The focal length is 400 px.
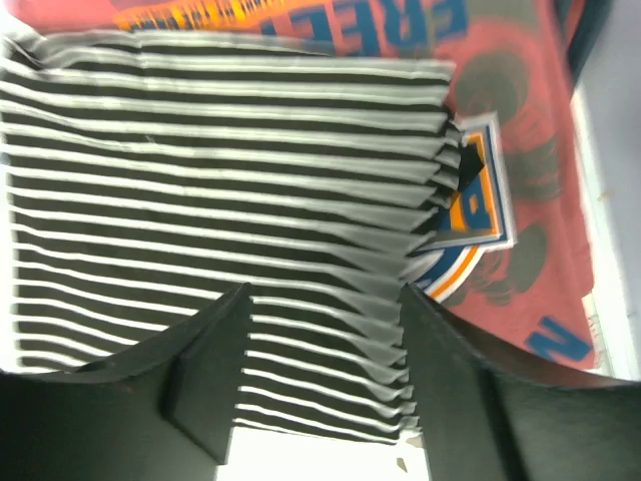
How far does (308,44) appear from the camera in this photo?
0.177m

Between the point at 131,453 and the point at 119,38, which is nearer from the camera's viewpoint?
the point at 131,453

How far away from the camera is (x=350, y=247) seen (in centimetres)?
19.5

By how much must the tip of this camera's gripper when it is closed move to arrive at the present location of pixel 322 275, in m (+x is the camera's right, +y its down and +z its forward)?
(-0.002, -0.004, 0.050)

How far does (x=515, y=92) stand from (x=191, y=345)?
0.174 m

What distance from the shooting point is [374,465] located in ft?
0.829

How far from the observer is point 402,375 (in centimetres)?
20.2

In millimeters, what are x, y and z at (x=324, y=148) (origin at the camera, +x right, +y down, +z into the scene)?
(-2, -47, 188)

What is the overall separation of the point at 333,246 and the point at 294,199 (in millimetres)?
29

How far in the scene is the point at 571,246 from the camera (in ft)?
0.605

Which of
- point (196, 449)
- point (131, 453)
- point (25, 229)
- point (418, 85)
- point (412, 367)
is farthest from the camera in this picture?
point (25, 229)

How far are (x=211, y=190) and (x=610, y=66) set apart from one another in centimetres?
20.3

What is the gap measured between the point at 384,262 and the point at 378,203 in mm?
29

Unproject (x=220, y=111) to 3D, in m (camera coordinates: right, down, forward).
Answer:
(-0.052, -0.065, 0.188)

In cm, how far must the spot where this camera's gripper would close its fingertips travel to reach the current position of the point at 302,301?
5.6

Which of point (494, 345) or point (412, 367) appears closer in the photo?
point (494, 345)

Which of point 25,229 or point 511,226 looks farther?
point 25,229

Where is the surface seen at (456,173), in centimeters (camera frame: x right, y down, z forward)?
(6.2, -3.5, 19.1)

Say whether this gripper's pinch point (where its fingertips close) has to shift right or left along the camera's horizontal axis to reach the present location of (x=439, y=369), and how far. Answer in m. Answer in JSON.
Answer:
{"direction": "right", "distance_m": 0.028}

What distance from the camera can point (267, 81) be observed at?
0.183 meters

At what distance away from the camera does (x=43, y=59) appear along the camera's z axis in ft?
0.624

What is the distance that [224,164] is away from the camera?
0.195 meters

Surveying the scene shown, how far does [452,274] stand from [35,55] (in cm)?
23.1

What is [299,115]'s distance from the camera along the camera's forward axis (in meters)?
0.185

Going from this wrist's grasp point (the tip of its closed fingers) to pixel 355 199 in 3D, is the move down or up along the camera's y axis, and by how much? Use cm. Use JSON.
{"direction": "up", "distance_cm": 4.1}

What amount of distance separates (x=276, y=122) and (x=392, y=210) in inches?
2.73

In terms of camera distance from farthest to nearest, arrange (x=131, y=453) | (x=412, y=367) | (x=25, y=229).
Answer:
(x=25, y=229) > (x=412, y=367) > (x=131, y=453)
